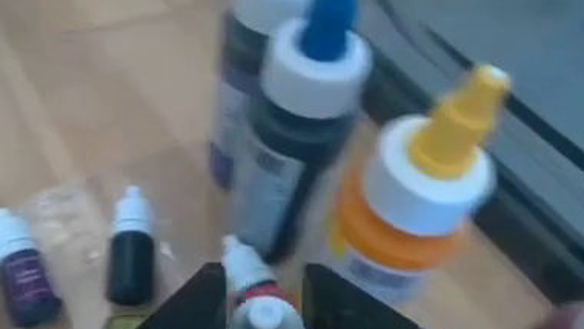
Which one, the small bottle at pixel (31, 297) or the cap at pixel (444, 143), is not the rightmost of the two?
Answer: the small bottle
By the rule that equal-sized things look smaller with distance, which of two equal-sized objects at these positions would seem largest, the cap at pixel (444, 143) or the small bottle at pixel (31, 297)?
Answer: the cap
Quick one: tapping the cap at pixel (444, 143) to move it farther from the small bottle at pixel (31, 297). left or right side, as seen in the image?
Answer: left
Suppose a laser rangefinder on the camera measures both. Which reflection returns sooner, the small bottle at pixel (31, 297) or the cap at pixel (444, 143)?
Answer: the cap
